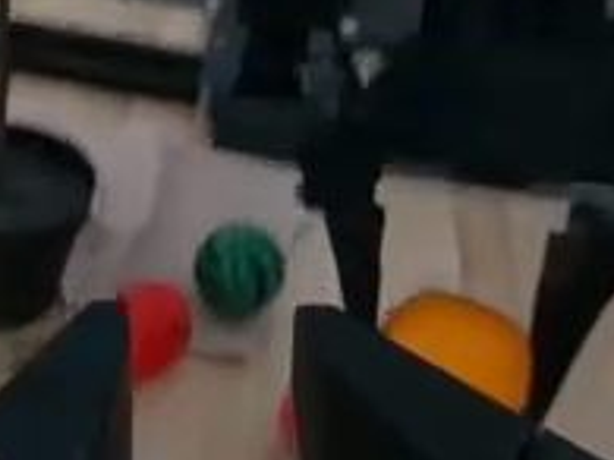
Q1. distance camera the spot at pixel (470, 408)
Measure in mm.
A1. around 84mm

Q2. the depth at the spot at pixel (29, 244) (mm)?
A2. around 590mm

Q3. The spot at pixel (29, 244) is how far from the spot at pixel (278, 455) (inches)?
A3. around 7.7in

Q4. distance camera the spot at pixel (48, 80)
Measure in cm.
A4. around 88.7cm

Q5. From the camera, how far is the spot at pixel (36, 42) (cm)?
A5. around 91.4cm

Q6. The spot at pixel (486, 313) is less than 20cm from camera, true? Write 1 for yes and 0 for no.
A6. 0

